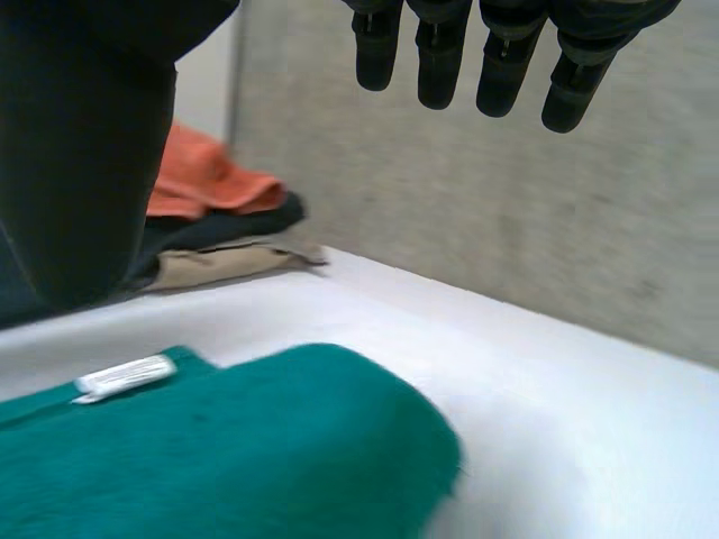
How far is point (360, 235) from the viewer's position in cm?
77.6

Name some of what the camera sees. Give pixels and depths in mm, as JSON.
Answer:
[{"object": "beige cloth", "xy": [229, 262], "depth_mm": 496}]

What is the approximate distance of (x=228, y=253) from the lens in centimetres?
50.3

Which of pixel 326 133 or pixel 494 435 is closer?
pixel 494 435

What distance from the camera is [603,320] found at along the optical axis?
57.5 cm

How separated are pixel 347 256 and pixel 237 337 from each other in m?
0.396

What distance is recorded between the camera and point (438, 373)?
380mm

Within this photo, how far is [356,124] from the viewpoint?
75.0 centimetres

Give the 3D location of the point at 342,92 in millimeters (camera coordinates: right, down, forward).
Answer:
(-23, -298, 758)

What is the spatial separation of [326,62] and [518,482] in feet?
2.349

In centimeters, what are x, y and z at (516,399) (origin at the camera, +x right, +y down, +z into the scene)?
(13.1, 10.8, 35.9)

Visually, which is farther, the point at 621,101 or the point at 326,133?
the point at 326,133

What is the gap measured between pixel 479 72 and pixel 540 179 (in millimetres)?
177

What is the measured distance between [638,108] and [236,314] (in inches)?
20.49

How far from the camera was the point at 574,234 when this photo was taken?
58.1cm

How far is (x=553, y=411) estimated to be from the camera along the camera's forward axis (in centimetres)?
35.0

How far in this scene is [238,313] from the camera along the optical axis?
436mm

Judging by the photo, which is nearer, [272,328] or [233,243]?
[272,328]
